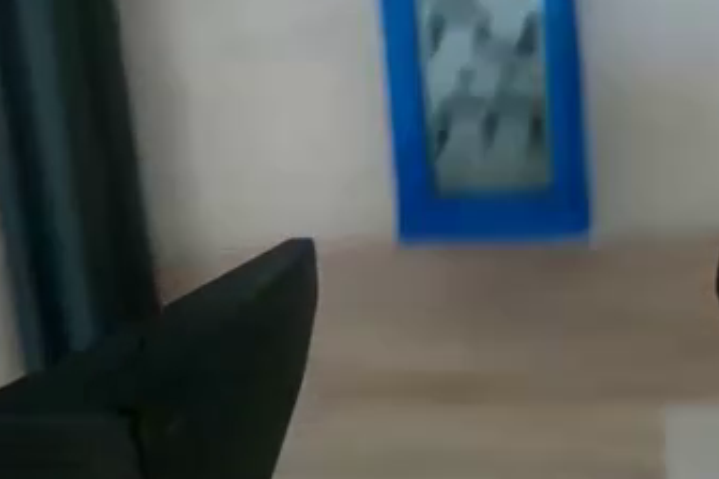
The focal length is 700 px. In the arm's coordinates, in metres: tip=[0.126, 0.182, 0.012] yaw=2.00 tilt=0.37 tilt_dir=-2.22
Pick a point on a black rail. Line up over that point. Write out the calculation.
Black rail: pixel (11, 33)
Spot straight below the gripper: (535, 253)
Error right in the picture ≈ -0.112 m
Error up in the picture ≈ 0.044 m
Picture right, in the arm's axes = (cos(yaw), sin(yaw)) = (cos(2.00), sin(2.00)) = (-0.416, 0.909)
Picture up, in the arm's axes = (-sin(yaw), cos(yaw)) = (-0.909, -0.416)
Move = error right × picture right + error up × picture up = -0.112 × (-0.416, 0.909) + 0.044 × (-0.909, -0.416) = (0.007, -0.120) m
Target = tip + move = (0.126, 0.182) + (0.007, -0.120) = (0.133, 0.062) m
Length of the move = √(0.007² + (-0.120)²) = 0.120 m
Lined up before moving (within 0.02 m)? 0.120 ≥ 0.02, so no
